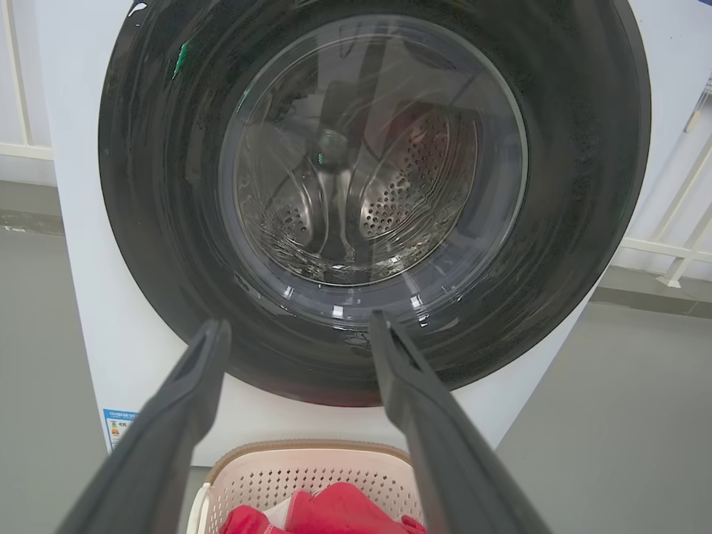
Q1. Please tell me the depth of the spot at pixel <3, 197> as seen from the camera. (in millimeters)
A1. Approx. 920 mm.

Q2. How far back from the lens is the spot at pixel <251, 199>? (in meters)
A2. Approx. 0.353 m.

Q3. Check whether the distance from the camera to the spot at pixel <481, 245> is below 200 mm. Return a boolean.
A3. False

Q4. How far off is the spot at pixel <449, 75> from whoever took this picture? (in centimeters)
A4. Approx. 31.9 cm.

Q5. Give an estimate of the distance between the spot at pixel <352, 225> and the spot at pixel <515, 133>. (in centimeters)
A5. Approx. 17.4 cm.

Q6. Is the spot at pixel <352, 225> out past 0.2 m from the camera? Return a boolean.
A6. True

